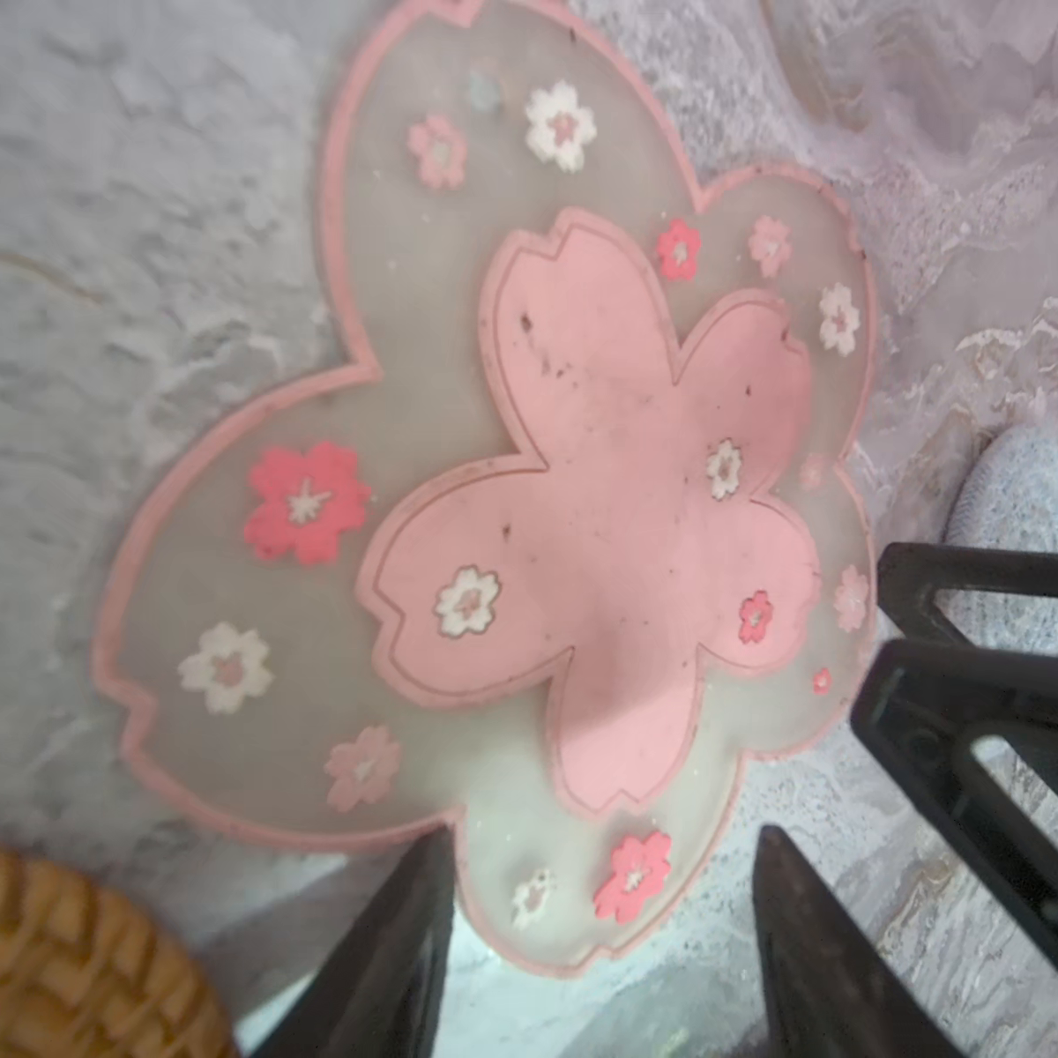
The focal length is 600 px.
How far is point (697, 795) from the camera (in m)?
0.13
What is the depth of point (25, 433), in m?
0.06
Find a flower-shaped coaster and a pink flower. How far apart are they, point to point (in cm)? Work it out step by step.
Flower-shaped coaster: pixel (490, 585), depth ≈ 9.6 cm
Pink flower: pixel (643, 857), depth ≈ 12.4 cm
Difference across the image ≈ 6.2 cm
Depth difference = 12.4 − 9.6 = 2.8 cm
Straight-line distance = √(difference across the image² + depth difference²) = √(6.2² + 2.8²) = 6.8 cm
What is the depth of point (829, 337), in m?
0.14
